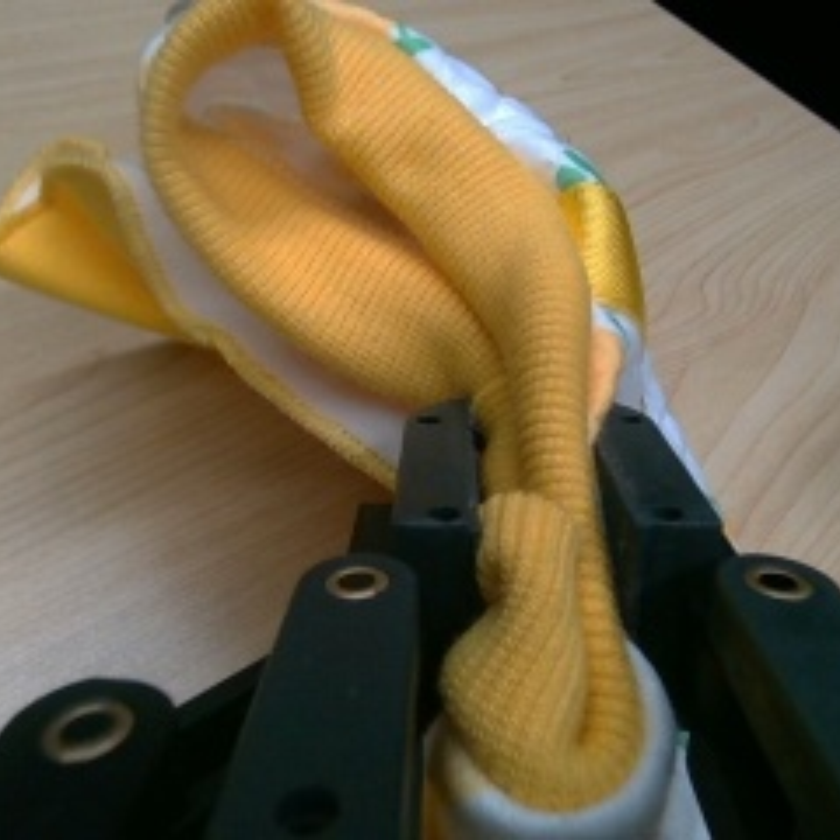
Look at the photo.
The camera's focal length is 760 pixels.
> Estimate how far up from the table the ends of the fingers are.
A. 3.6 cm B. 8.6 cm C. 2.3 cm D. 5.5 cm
B. 8.6 cm
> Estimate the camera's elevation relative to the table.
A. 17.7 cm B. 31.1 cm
A. 17.7 cm
